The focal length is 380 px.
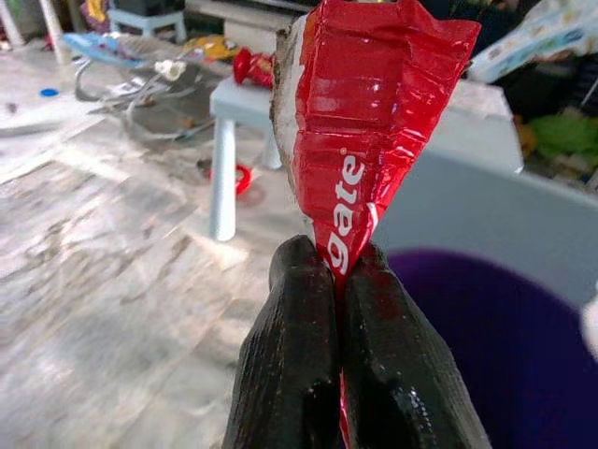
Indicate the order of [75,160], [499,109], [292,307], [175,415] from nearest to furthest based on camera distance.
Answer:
[292,307] → [175,415] → [499,109] → [75,160]

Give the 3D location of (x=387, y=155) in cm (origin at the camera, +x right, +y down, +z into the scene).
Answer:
(1.9, -1.5, 8.2)

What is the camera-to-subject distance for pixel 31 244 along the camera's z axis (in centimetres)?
107.6

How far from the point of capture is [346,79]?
85mm

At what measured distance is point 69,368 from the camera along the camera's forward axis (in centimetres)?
84.7

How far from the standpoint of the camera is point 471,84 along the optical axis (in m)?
1.13

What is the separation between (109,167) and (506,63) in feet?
4.67

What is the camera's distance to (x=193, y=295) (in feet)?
3.34

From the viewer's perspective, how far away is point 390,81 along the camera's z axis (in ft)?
0.27

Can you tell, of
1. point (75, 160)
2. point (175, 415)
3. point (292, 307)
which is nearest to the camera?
point (292, 307)

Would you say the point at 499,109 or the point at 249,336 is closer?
the point at 249,336

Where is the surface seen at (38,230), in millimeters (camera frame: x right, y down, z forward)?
(-776, 21, 1115)

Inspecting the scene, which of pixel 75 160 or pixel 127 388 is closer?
pixel 127 388

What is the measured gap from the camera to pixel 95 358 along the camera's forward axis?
86.8cm

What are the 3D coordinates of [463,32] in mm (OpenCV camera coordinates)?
(34, -40, 79)

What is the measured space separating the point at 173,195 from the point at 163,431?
2.427 ft

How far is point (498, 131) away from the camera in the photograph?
0.93m

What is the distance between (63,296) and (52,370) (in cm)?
20.3

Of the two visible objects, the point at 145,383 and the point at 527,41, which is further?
the point at 527,41

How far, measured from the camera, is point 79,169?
1.33 m

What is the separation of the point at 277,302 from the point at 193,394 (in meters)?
0.88

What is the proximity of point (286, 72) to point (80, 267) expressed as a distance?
113.1 centimetres

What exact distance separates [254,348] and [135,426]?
88.8cm
